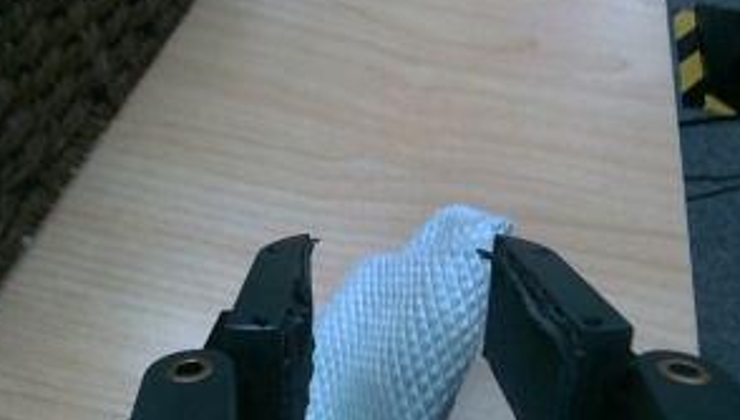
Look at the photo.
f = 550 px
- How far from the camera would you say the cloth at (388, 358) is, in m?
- 0.132 metres.
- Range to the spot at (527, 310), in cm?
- 8.4 centimetres.
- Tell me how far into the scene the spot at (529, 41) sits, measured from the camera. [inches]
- 10.5 inches.
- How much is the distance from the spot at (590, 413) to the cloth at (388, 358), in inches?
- 2.6 inches.
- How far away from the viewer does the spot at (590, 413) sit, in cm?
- 7.2 centimetres.
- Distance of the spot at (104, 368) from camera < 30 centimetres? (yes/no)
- Yes.
